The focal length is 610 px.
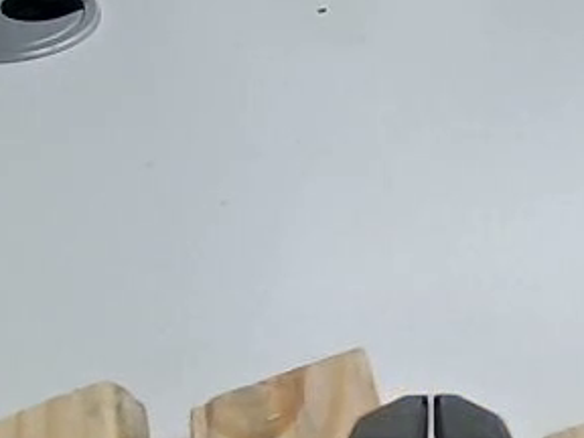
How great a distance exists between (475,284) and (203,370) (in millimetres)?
76

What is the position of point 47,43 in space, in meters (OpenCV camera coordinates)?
(-0.085, -0.060, 0.263)

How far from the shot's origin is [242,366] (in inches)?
5.96

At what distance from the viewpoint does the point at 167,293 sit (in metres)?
0.171

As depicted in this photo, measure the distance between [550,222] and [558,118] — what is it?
0.056 meters

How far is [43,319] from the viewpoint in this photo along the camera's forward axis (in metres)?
0.167

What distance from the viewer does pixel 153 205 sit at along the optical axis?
19.7 cm

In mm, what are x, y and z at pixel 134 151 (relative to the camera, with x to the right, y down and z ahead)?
(-48, -20, 216)

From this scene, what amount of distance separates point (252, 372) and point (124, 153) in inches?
3.75

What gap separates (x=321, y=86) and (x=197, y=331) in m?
0.114

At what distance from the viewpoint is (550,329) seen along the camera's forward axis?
152mm

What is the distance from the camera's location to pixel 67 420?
0.396 feet

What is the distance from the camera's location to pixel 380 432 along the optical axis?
0.254 ft

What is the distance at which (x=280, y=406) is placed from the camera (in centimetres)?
11.7

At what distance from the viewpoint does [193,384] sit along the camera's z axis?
0.488 ft

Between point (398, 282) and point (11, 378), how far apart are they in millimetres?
97

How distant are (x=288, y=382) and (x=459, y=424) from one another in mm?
50

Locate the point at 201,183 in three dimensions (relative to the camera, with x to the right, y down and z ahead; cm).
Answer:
(-2.6, -1.0, 20.3)
